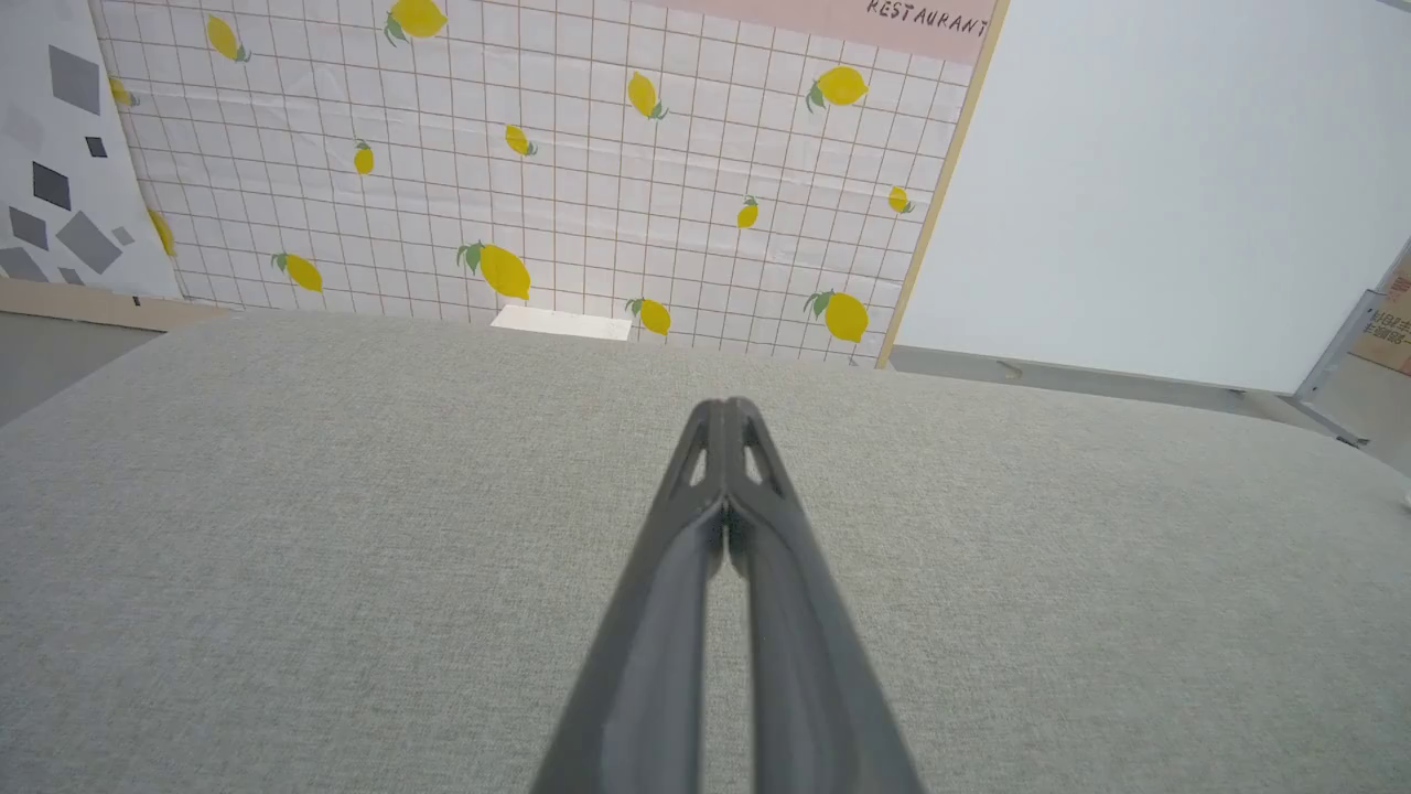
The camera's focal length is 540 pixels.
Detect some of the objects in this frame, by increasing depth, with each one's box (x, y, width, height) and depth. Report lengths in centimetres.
lemon print backdrop: [90, 0, 902, 366], 83.9 cm
white board: [491, 304, 141, 37], 91.2 cm
white board: [896, 0, 515, 393], 102.2 cm

